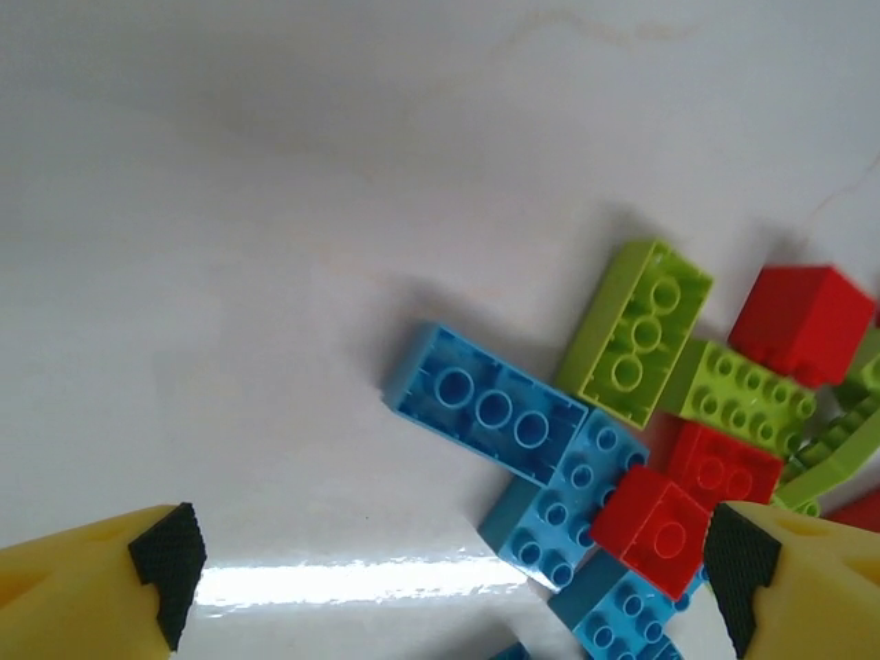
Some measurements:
### Taking the gripper as zero, is the lime lego near (637, 330)'s sideways error toward the camera's left or right?
right

### A puck slides from the lime lego near (637, 330) horizontally toward the right border of the image. Will it go over the image's central vertical line?
no

